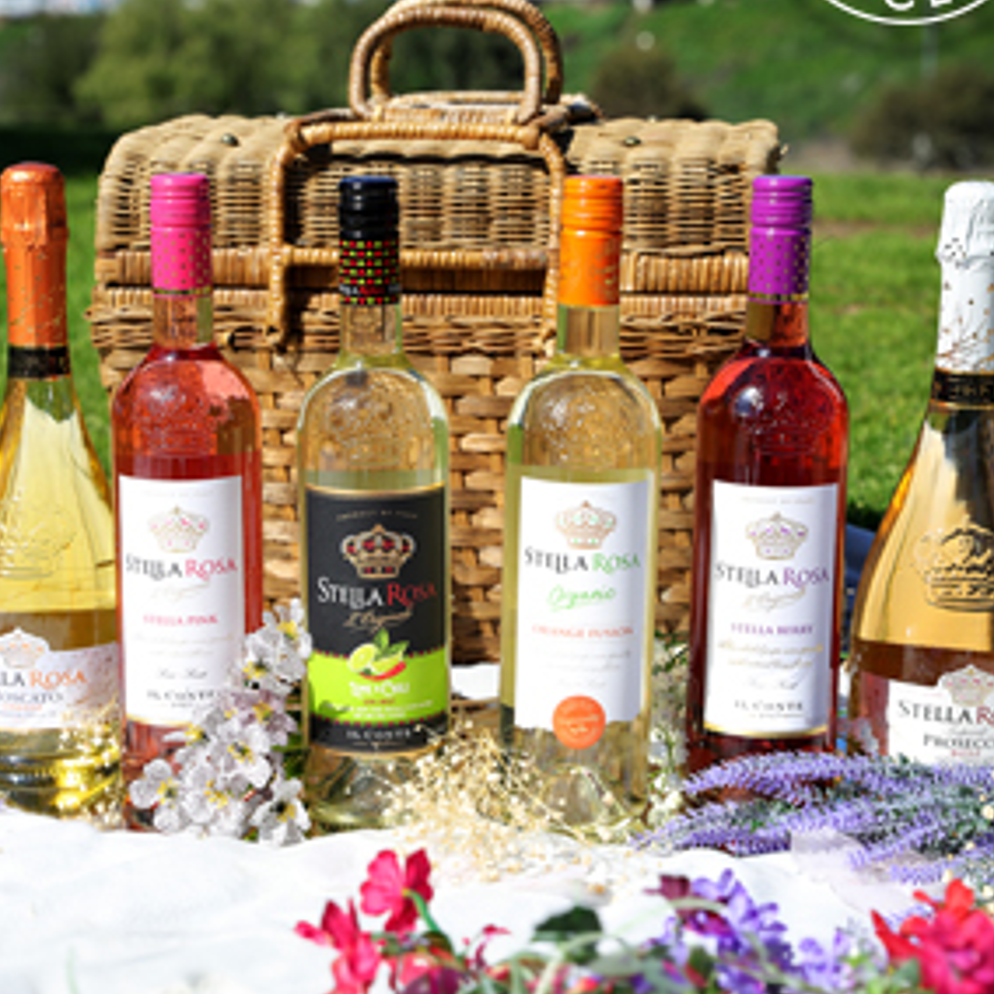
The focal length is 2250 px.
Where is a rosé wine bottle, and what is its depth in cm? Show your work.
Location: (183, 495)
Edges: (134, 817), (183, 173)
Apparent size = √((183 - 134)² + (817 - 173)²) = 646 px
Actual size ≈ 30.5 cm
Distance from the camera = focal length · actual size / apparent size = 2250 · 30.5 / 646 = 106.2 cm
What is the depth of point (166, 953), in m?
0.966
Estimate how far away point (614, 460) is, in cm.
105.3
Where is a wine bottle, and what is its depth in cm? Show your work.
Location: (579, 540)
Edges: (579, 820), (593, 176)
Apparent size = √((593 - 579)² + (820 - 176)²) = 644 px
Actual size ≈ 30.0 cm
Distance from the camera = focal length · actual size / apparent size = 2250 · 30.0 / 644 = 104.8 cm
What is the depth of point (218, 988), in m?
0.952
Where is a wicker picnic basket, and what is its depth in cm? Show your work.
Location: (446, 264)
Edges: (103, 229), (740, 292)
Apparent size = √((740 - 103)² + (292 - 229)²) = 640 px
Actual size ≈ 35.9 cm
Distance from the camera = focal length · actual size / apparent size = 2250 · 35.9 / 640 = 126.2 cm
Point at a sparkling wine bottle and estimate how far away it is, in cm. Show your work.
Location: (376, 533)
Edges: (369, 820), (376, 176)
Apparent size = √((376 - 369)² + (820 - 176)²) = 644 px
Actual size ≈ 30.4 cm
Distance from the camera = focal length · actual size / apparent size = 2250 · 30.4 / 644 = 106.2 cm
